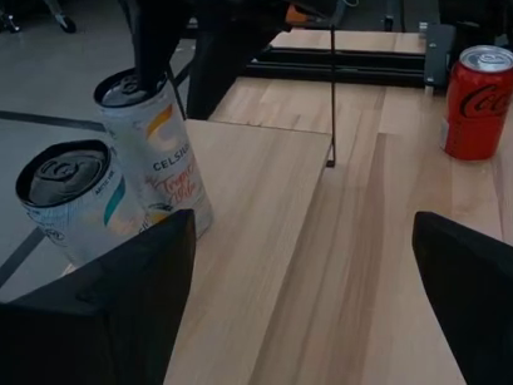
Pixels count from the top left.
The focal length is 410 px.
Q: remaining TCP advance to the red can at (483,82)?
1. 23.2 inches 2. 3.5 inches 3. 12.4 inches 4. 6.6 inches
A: 3.
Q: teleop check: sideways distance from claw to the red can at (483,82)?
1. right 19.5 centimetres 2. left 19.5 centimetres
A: 1.
